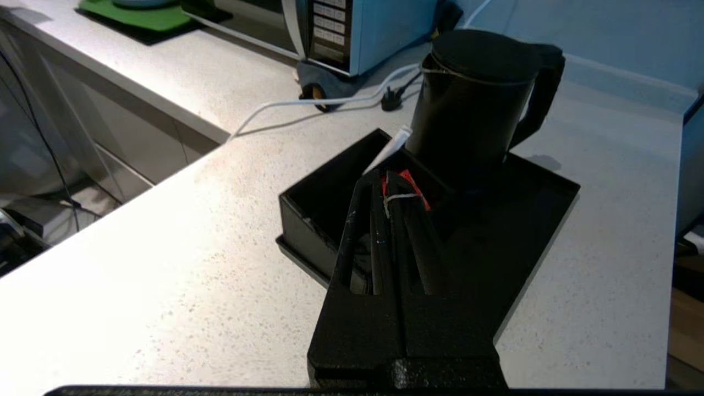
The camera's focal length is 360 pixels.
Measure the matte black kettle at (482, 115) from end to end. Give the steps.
Real span ≈ 18.0 cm
Edge pixels: (467, 189), (499, 34)
Span in the image = √((499 - 467)² + (189 - 34)²) = 158 px
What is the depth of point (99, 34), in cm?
78.6
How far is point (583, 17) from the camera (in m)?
0.691
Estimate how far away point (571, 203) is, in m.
0.494
